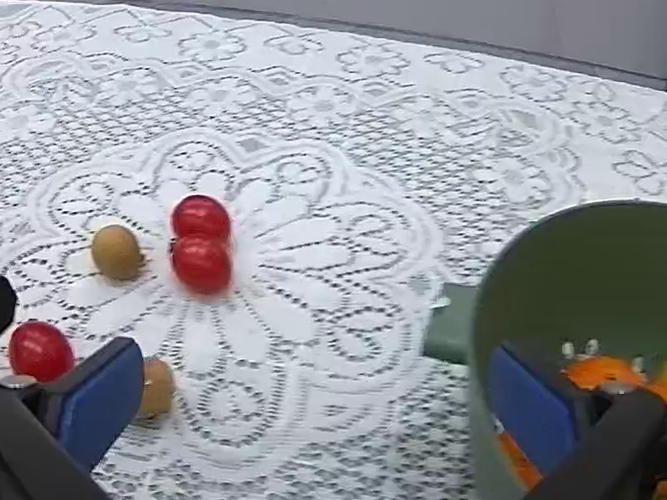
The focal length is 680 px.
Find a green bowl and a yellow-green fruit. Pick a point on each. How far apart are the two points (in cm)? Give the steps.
Green bowl: pixel (631, 276), depth ~ 28.5 cm
Yellow-green fruit: pixel (116, 252), depth ~ 32.4 cm
Difference in the image plane ~ 24.4 cm
Depth difference = 32.4 - 28.5 = 3.9 cm
Total distance = sqrt(difference in the image plane**2 + depth difference**2) = sqrt(24.4**2 + 3.9**2) = 24.7 cm
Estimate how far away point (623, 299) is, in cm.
29.0
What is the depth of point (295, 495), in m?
0.245
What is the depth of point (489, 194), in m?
0.414
